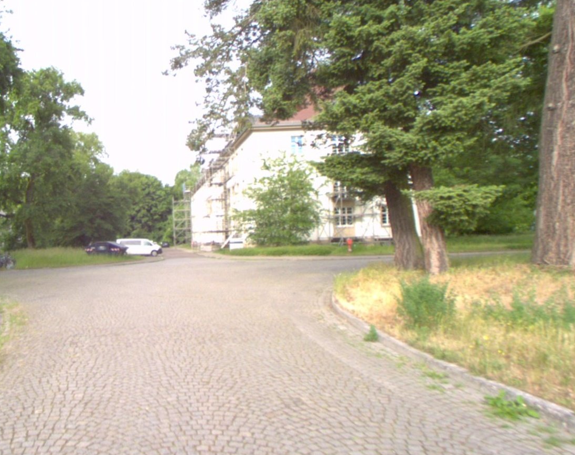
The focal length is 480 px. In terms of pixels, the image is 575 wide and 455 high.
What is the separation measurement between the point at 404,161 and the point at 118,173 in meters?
68.2

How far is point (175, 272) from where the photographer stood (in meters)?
22.7

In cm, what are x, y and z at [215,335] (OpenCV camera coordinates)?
(-130, 192, 845)

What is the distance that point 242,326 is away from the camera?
9427mm

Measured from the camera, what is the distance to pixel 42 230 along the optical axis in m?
48.1

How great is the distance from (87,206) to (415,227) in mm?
59941

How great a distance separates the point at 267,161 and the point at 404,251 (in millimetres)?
27900

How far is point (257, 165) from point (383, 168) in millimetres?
34967

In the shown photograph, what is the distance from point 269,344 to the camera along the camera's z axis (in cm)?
795

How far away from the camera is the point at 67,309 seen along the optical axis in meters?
11.1

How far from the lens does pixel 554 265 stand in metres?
13.0

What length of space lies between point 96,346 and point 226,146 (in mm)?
52944

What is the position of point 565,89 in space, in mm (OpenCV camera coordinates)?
(5572, -2921, 12776)

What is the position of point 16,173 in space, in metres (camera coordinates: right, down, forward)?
(-27.48, -5.78, 43.66)

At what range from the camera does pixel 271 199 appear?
141 ft

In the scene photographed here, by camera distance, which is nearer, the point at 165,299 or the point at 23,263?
the point at 165,299

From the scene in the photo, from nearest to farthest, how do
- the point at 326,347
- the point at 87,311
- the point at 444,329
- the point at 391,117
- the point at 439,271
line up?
1. the point at 444,329
2. the point at 326,347
3. the point at 87,311
4. the point at 391,117
5. the point at 439,271

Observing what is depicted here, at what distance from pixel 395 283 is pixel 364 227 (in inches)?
1451

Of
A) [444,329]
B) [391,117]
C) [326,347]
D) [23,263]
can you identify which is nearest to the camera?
[444,329]

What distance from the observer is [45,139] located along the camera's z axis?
48469 mm

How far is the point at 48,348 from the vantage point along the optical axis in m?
7.08

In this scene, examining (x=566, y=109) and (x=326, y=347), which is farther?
(x=566, y=109)

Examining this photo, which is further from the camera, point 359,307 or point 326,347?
point 359,307
